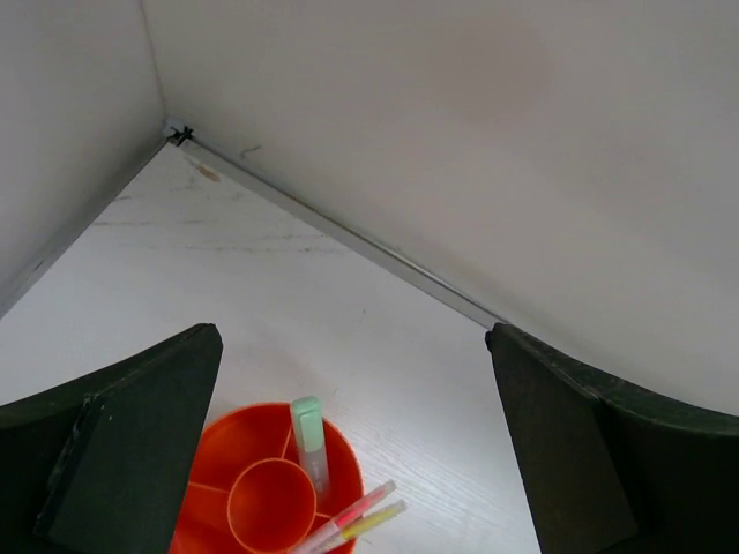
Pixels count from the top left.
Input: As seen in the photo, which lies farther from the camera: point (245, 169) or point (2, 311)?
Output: point (245, 169)
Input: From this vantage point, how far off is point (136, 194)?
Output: about 48.5 centimeters
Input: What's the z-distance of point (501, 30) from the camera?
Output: about 29.9 centimeters
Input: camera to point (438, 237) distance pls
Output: about 51.7 centimeters
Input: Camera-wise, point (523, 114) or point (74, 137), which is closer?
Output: point (523, 114)
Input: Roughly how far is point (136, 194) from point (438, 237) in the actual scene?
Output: about 33.4 centimeters
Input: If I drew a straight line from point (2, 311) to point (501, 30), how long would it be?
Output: about 48.2 centimeters
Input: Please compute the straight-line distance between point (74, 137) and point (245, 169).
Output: about 18.2 centimeters
